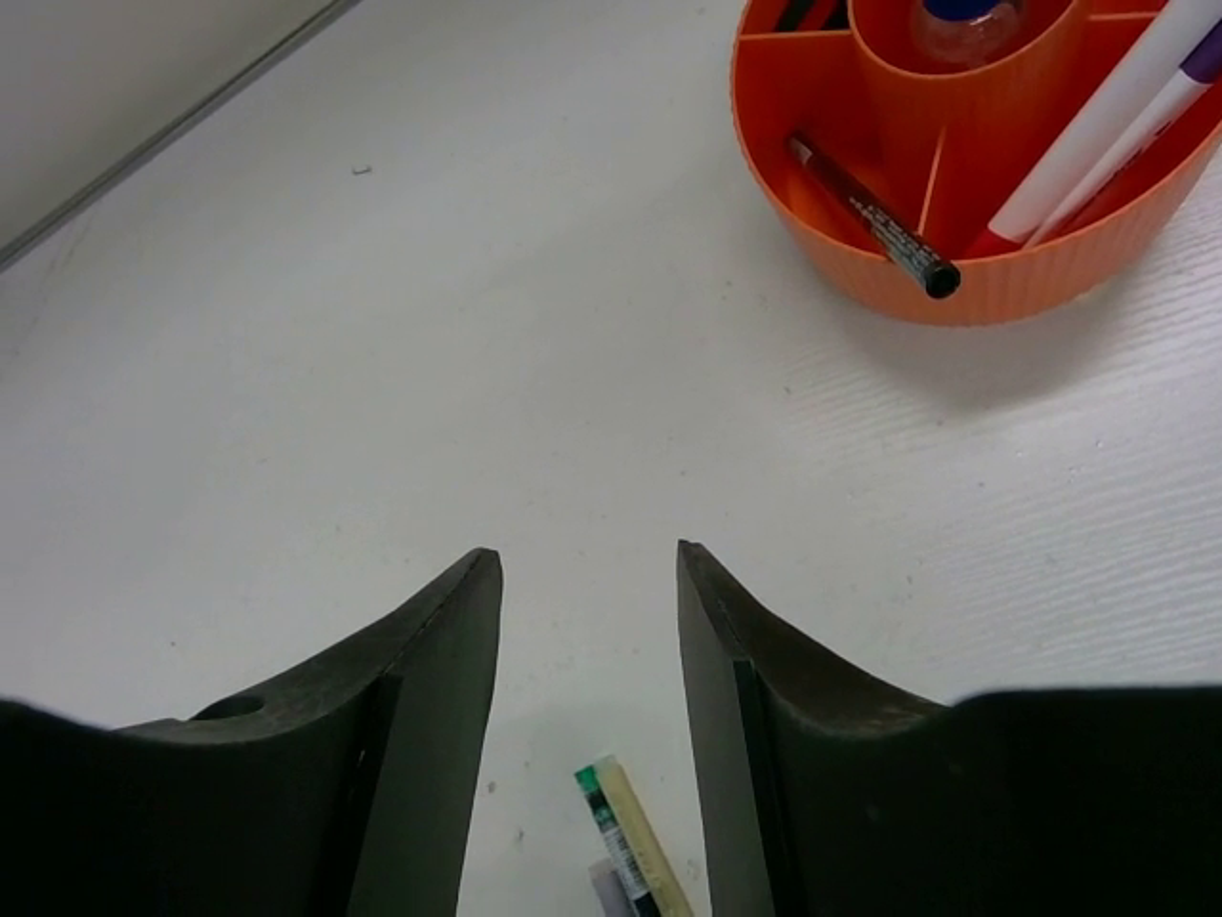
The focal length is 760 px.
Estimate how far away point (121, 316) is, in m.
0.572
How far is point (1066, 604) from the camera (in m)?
0.275
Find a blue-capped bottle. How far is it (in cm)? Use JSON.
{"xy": [961, 33], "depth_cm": 20.4}
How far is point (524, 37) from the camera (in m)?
0.425
